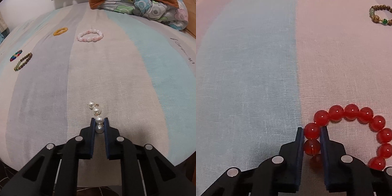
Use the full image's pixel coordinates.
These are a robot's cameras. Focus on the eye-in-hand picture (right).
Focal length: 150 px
> Please tell me the depth of the striped cloth seen at (241, 60) as seen from the camera. Report lengths in cm. Don't use digits.
Sixteen centimetres.
> Is pixel (199, 163) less than 20 centimetres from the camera? Return a boolean.
True
> What's the range from the camera to pixel (377, 62) (cm)? Don't use digits.
Fourteen centimetres.
> Verify: pixel (274, 164) has smaller depth from the camera than pixel (357, 188). Return a boolean.
False
> At what distance from the camera does pixel (366, 146) appear (cm)? Don't use digits.
Eleven centimetres.
> Distance, pixel (294, 123) to the striped cloth seen at (241, 60) (cm)? Don't use digits.
Ten centimetres.
> Pixel (294, 123) is how far from the camera (cm)? Don't use digits.
Thirteen centimetres.
> How far is pixel (366, 146) away from pixel (274, 164) (cm)? Don't use digits.
Eight centimetres.
